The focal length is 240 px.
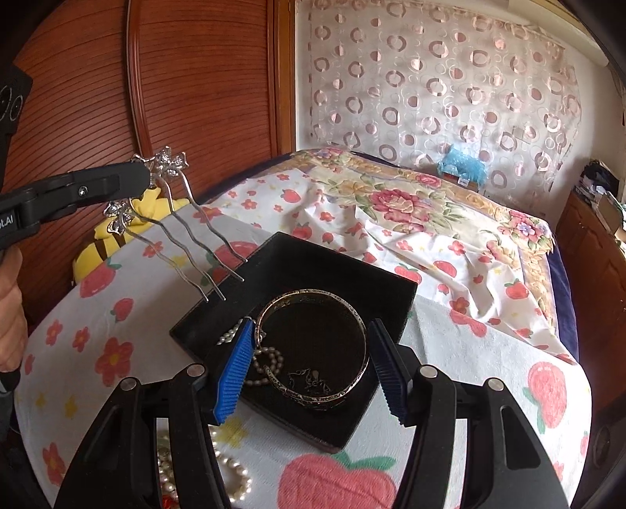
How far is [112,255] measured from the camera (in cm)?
28.4

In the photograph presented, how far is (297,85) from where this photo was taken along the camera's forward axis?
1.751 meters

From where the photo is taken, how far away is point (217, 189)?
0.908 metres

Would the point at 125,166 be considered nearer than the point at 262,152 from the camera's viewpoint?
Yes

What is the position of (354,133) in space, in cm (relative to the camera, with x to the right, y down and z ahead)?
(36.2, -111.5, 182.4)

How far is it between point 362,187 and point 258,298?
945mm

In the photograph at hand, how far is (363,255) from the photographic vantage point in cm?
54.4

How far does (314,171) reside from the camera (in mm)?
1063

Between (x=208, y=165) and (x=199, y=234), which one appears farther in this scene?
(x=208, y=165)

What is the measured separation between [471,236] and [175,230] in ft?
3.070

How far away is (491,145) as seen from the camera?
4.133 ft

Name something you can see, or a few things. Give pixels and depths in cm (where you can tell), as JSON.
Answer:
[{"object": "small pearl chain", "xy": [265, 360]}, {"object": "pearl necklace", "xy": [230, 474]}, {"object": "strawberry-print cloth", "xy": [469, 345], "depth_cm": 18.2}, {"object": "black tray", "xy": [313, 262], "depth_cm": 20.7}, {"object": "wooden wardrobe", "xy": [175, 78], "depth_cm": 56.9}, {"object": "engraved metal bangle", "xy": [313, 345]}]

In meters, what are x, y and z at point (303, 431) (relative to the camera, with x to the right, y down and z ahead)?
(-0.004, 0.081, 0.096)

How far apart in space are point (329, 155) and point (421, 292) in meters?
0.966

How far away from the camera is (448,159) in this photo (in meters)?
1.507

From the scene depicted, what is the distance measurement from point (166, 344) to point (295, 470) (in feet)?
0.513

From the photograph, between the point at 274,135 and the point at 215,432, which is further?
the point at 274,135

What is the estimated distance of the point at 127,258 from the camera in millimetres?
278
